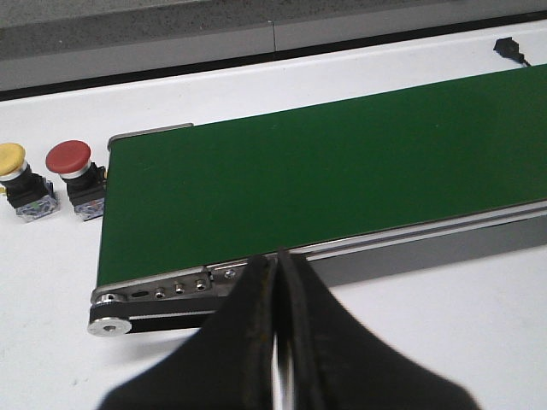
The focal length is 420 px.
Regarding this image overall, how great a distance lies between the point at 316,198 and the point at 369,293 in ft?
0.304

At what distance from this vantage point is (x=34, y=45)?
1.657 ft

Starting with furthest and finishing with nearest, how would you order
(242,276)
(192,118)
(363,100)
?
(192,118)
(363,100)
(242,276)

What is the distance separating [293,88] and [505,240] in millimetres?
293

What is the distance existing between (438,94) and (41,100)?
47.9cm

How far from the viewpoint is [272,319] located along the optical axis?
0.296ft

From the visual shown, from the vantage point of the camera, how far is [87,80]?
0.559 meters

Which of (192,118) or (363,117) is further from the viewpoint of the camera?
(192,118)

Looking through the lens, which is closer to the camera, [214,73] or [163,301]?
[163,301]

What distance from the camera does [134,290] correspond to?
0.292 meters

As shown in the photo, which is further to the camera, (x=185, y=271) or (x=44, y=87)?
(x=44, y=87)

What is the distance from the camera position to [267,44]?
1.828 ft

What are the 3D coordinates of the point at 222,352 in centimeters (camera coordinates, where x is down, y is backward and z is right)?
(2.8, -7.0, -0.9)

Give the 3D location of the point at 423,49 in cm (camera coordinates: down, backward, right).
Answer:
(-18.2, -56.2, 19.9)

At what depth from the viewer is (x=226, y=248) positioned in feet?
1.002

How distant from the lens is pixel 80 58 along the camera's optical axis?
0.530 metres

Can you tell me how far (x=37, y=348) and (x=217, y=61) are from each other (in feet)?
1.289

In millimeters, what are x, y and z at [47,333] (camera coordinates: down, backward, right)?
(121, -346, -186)

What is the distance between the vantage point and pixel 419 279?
35.1 centimetres

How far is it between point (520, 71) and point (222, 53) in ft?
1.139

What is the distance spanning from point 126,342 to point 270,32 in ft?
1.309

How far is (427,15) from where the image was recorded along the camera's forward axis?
22.14 inches

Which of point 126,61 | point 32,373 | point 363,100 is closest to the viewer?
point 32,373
